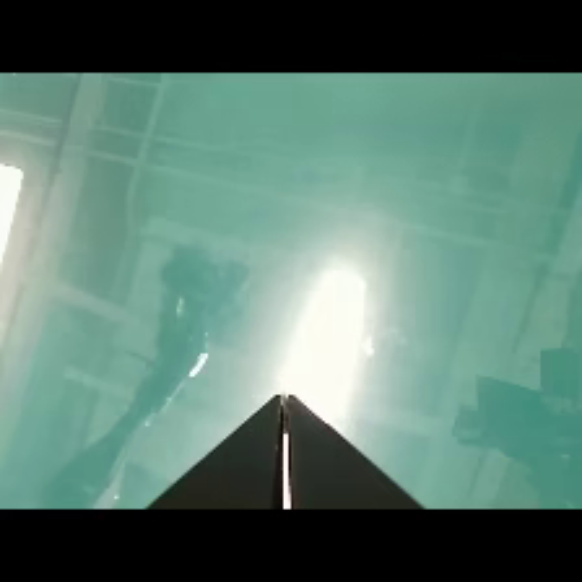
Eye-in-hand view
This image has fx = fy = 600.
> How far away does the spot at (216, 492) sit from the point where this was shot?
10.9 centimetres
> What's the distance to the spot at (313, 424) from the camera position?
14.5 centimetres
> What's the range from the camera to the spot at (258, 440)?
13.4 centimetres
